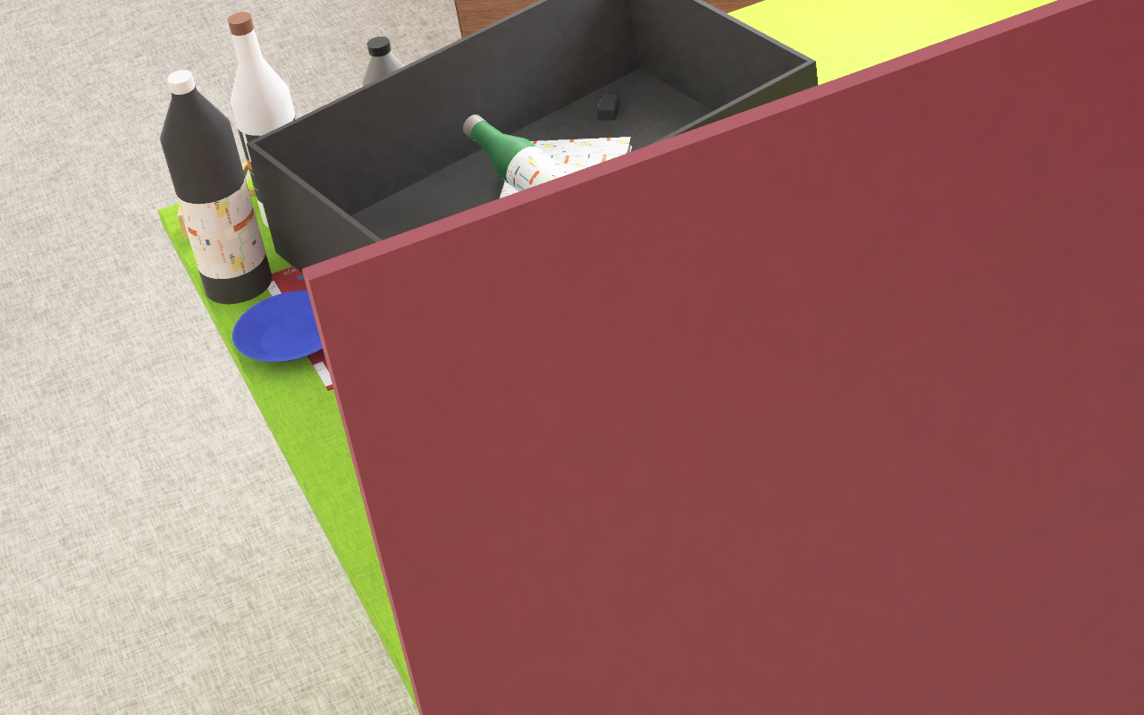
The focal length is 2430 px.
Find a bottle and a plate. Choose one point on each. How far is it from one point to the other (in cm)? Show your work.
Bottle: at (213, 196), depth ≈ 298.5 cm
Plate: at (278, 329), depth ≈ 302.0 cm
Difference in the image plane ≈ 18.0 cm
Depth difference = 302.0 - 298.5 = 3.5 cm
Straight-line distance = √(difference in the image plane² + depth difference²) = √(18.0² + 3.5²) = 18.3 cm
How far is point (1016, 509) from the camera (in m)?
2.573
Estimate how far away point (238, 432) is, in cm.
411.7
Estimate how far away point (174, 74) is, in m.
2.936
